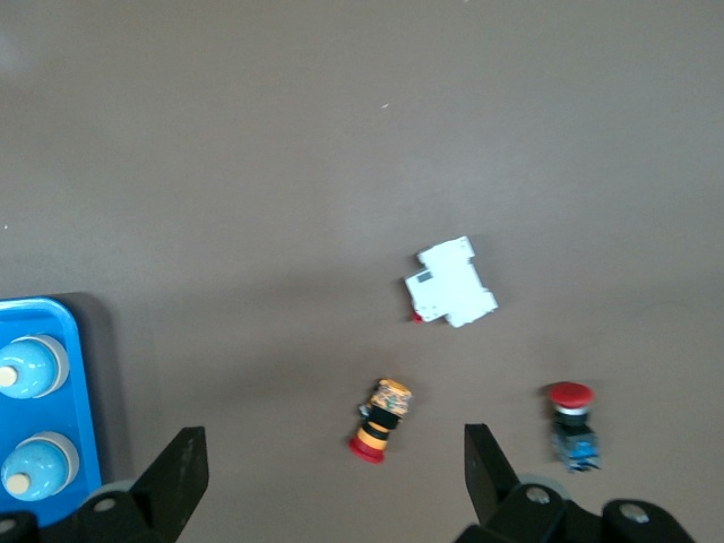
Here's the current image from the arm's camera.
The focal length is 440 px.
(1) Is the red-capped button positioned to the left or right of the gripper in this frame?
Solution: Right for the red-capped button.
(2) How far does the arm still need to advance before the fingertips are even with the red-capped button?
Solution: About 23.5 centimeters, forward only.
